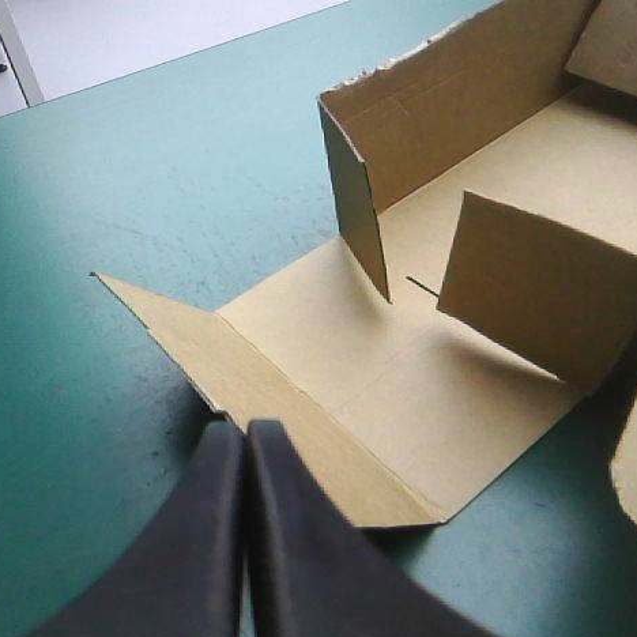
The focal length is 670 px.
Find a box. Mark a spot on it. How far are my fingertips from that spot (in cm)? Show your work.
Where the fingertips would meet: at (246, 470), depth ≈ 12.0 cm
Box: at (502, 259), depth ≈ 31.3 cm
Forward = object depth - fingertip depth = 31.3 - 12.0 = 19.3 cm
Right of the fingertips ≈ 12.1 cm
Down from the fingertips ≈ -4.7 cm
Straight-line distance = sqrt(forward^2 + right^2 + down^2) = sqrt(19.3^2 + 12.1^2 + (-4.7)^2) = 23.3 cm
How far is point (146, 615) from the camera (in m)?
0.063
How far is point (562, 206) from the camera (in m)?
0.435
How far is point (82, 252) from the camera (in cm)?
47.2
